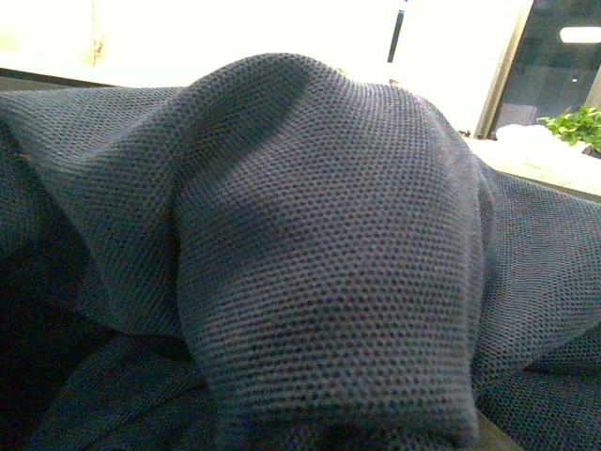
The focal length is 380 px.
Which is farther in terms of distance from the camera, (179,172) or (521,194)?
(521,194)

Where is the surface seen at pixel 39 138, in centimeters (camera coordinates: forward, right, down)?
(6.3, -4.5, -1.6)

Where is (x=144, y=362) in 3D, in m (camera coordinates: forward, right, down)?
(0.081, -0.034, 0.029)

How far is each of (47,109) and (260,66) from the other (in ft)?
0.130

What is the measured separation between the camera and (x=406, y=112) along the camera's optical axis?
0.065m

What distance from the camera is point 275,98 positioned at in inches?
2.51

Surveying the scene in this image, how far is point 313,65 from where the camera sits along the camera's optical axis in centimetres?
6.3

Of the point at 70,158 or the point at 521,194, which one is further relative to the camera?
the point at 521,194

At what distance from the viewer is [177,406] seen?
7.6cm

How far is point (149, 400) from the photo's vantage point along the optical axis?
77 millimetres

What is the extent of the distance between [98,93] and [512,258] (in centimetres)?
9.0

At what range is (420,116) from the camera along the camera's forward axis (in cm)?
6.5

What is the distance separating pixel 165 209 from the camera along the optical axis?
0.062 metres

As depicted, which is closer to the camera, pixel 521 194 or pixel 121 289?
pixel 121 289

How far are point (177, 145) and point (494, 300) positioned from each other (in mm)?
63

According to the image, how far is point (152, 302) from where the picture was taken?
0.219 feet

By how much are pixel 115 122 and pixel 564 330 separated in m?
0.091
